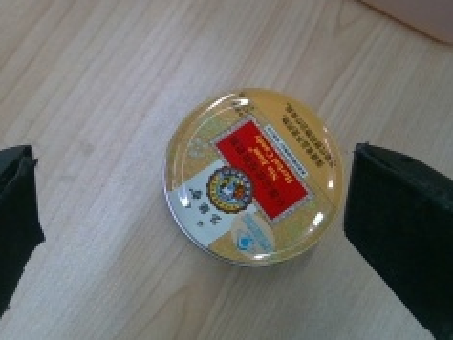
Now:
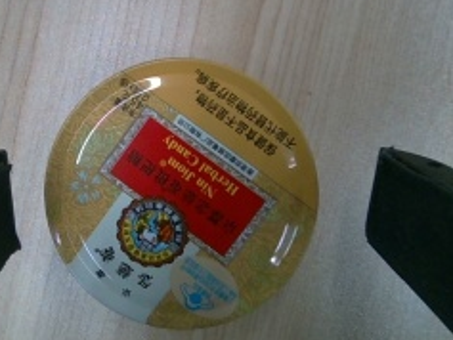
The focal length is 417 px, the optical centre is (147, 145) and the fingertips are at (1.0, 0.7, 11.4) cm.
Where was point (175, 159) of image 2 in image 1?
[258, 150]
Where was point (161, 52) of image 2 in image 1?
[264, 88]
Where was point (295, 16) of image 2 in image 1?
[349, 102]
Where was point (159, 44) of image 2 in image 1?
[261, 85]
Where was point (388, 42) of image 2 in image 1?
[405, 138]
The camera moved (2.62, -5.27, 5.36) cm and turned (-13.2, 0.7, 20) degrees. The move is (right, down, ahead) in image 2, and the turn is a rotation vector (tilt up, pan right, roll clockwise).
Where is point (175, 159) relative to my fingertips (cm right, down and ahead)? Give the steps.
Match in image 1: (258, 150)
Lens distortion: small
Corrected for the turn = (258, 150) rotated by (13.2, -0.7, -20) degrees = (234, 15)
Parallax in y = 15 - 159 = -144 px
Pixels from centre = 15 - 145 = -130 px
Depth = (focal length · move down - pixels from centre · move ahead) / parallax = (417 · (-5.27) - (-130) · 5.36) / (-144) = (-2197.59 - (-696.8)) / (-144) = -1500.79 / (-144) = 10.4 cm
Right of the camera = (x - centre x) · depth / focal length = (175 - 147) · 10.4 / 417 = 0.7 cm
Down from the camera = (y - centre y) · depth / focal length = (159 - 145) · 10.4 / 417 = 0.3 cm
From the fingertips = (right, down, depth) - fingertips = (0.7, 0.3, 10.4) - (1.0, 0.7, 11.4) = (-0.3, -0.4, -1.0) cm
Would the fingertips close on that exact spot? yes
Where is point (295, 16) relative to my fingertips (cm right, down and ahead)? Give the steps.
Match in image 1: (349, 102)
Lens distortion: small
Corrected for the turn = (349, 102) rotated by (13.2, -0.7, -20) degrees = (311, -69)
Parallax in y = -69 - 16 = -85 px
Pixels from centre = -69 - 145 = -214 px
Depth = (focal length · move down - pixels from centre · move ahead) / parallax = (417 · (-5.27) - (-214) · 5.36) / (-85) = (-2197.59 - (-1147.04)) / (-85) = -1050.55 / (-85) = 12.4 cm
Right of the camera = (x - centre x) · depth / focal length = (295 - 147) · 12.4 / 417 = 4.4 cm
Down from the camera = (y - centre y) · depth / focal length = (16 - 145) · 12.4 / 417 = -3.8 cm
From the fingertips = (right, down, depth) - fingertips = (4.4, -3.8, 12.4) - (1.0, 0.7, 11.4) = (3.4, -4.5, 1.0) cm
Would the fingertips close on that exact spot? no
